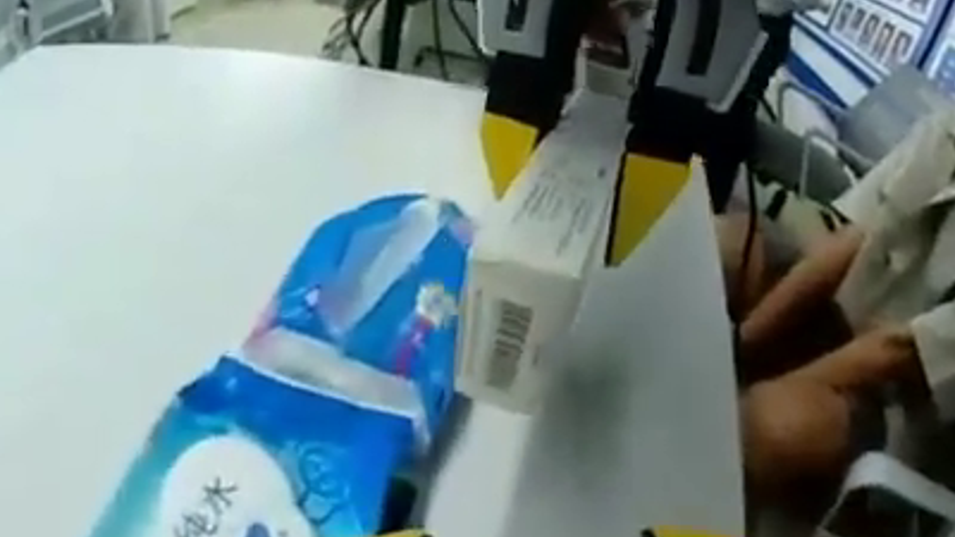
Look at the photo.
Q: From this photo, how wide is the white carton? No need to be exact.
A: 0.03 meters
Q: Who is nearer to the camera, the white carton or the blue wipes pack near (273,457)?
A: The white carton is nearer the lens.
